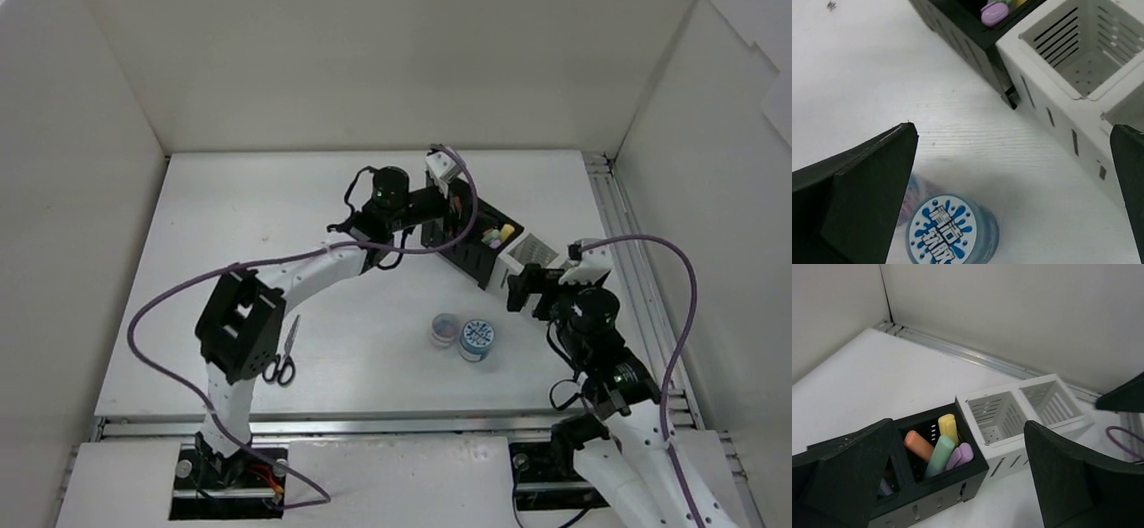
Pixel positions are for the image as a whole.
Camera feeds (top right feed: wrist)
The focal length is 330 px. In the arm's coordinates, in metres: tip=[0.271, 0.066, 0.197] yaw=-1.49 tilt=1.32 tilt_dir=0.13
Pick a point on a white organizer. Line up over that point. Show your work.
White organizer: pixel (1081, 36)
Spot straight below the gripper: (1050, 194)
Gap right in the picture ≈ 0.043 m
Gap up in the picture ≈ 0.141 m
Picture right, in the arm's axes = (cos(yaw), sin(yaw)) = (cos(-1.49), sin(-1.49)) = (0.081, -0.997)
Picture up, in the arm's axes = (-sin(yaw), cos(yaw)) = (0.997, 0.081)
Move = gap right × picture right + gap up × picture up = 0.043 × (0.081, -0.997) + 0.141 × (0.997, 0.081) = (0.144, -0.031) m
Target = tip + move = (0.271, 0.066) + (0.144, -0.031) = (0.415, 0.035) m
Length of the move = √(0.144² + (-0.031)²) = 0.147 m
Lined up to begin with (within 0.02 m)? 0.147 ≥ 0.02, so no
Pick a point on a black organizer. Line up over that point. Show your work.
Black organizer: pixel (955, 27)
Spot straight below the gripper: (1050, 194)
Gap right in the picture ≈ -0.067 m
Gap up in the picture ≈ 0.126 m
Picture right, in the arm's axes = (cos(yaw), sin(yaw)) = (cos(-1.49), sin(-1.49)) = (0.081, -0.997)
Picture up, in the arm's axes = (-sin(yaw), cos(yaw)) = (0.997, 0.081)
Move = gap right × picture right + gap up × picture up = -0.067 × (0.081, -0.997) + 0.126 × (0.997, 0.081) = (0.120, 0.077) m
Target = tip + move = (0.271, 0.066) + (0.120, 0.077) = (0.391, 0.143) m
Length of the move = √(0.120² + 0.077²) = 0.143 m
Lined up to begin with (within 0.02 m)? 0.143 ≥ 0.02, so no
